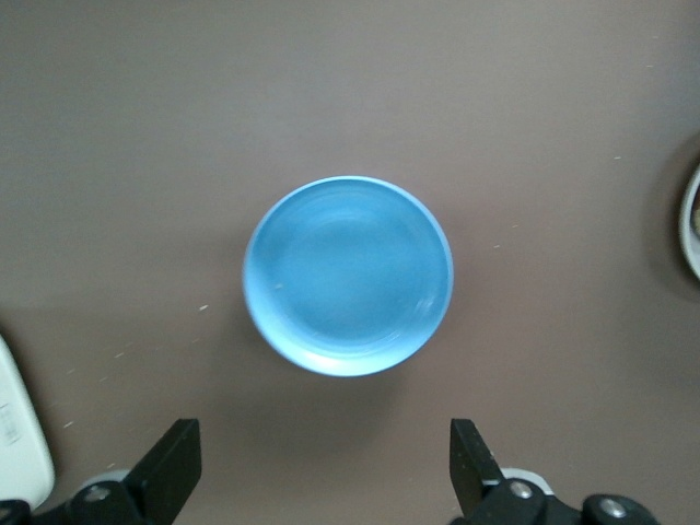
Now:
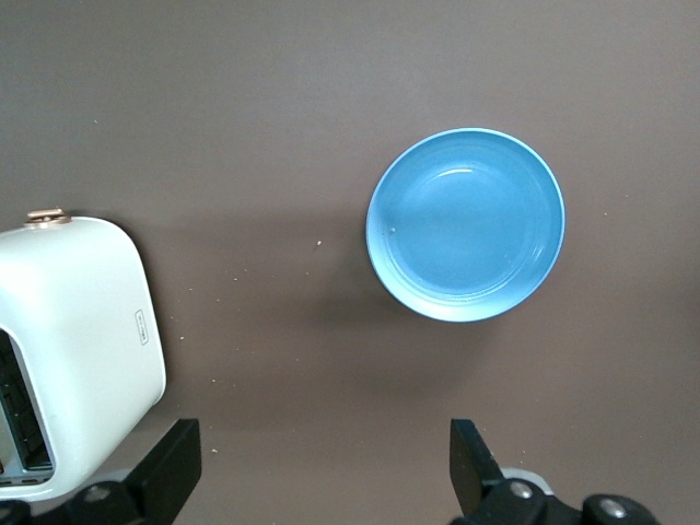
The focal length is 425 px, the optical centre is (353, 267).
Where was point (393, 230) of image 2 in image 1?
[279, 286]
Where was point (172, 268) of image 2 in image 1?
[45, 351]
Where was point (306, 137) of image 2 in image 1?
[173, 199]
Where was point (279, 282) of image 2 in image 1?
[166, 353]
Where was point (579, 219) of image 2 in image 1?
[470, 254]
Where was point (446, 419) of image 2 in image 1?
[368, 475]
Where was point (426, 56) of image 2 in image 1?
[287, 106]
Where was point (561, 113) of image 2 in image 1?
[435, 150]
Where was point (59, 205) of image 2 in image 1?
out of view
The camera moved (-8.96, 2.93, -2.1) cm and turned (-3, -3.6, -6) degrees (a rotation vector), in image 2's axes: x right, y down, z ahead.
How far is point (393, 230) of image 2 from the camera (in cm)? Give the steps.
In image 1: (279, 286)
Lens distortion: small
With the camera's turn undone = (279, 286) rotated by (3, 3.6, 6) degrees = (306, 257)
Shift in x = 306 - 393 = -87 px
Pixels from centre = 306 - 353 = -47 px
Depth = (focal length * move right - pixels from centre * move ahead) / shift = (425 * (-8.96) - (-47) * (-2.1)) / (-87) = (-3808 - 98.7) / (-87) = -3906.7 / (-87) = 44.9 cm
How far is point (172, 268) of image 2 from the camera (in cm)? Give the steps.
In image 1: (45, 351)
Lens distortion: small
With the camera's turn undone = (45, 351) rotated by (3, 3.6, 6) degrees = (80, 296)
Shift in x = 80 - 172 = -92 px
Pixels from centre = 80 - 353 = -273 px
Depth = (focal length * move right - pixels from centre * move ahead) / shift = (425 * (-8.96) - (-273) * (-2.1)) / (-92) = (-3808 - 573.3) / (-92) = -4381.3 / (-92) = 47.6 cm
